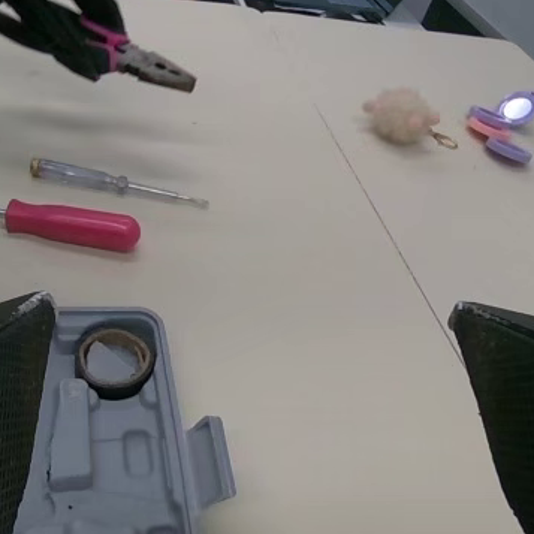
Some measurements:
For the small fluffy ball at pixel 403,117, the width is 56 mm.
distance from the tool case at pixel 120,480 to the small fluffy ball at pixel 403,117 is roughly 403 mm
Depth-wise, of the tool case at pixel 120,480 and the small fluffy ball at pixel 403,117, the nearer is the tool case.
